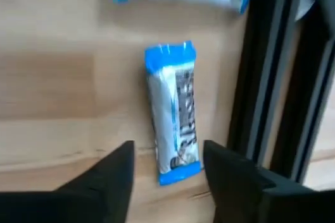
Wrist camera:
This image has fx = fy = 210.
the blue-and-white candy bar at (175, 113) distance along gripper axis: 22 millimetres
